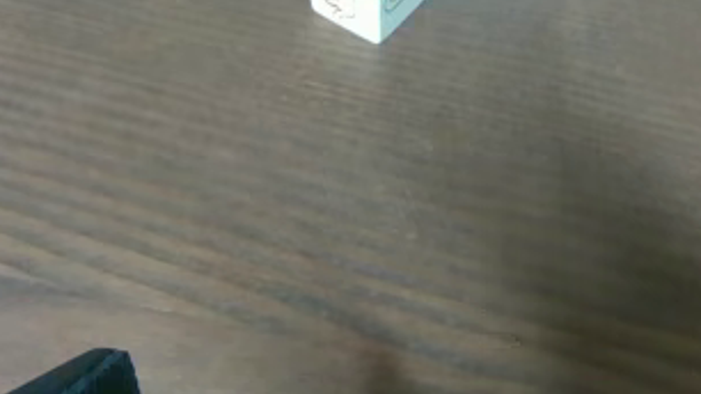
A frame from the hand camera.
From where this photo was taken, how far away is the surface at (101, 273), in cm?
21.7 cm

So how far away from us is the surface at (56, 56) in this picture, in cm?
25.4 cm

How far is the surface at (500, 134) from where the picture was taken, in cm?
22.9 cm

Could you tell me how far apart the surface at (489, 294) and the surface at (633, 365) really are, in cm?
4.3 cm

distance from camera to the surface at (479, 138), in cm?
22.8 cm

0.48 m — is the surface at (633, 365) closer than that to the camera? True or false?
True

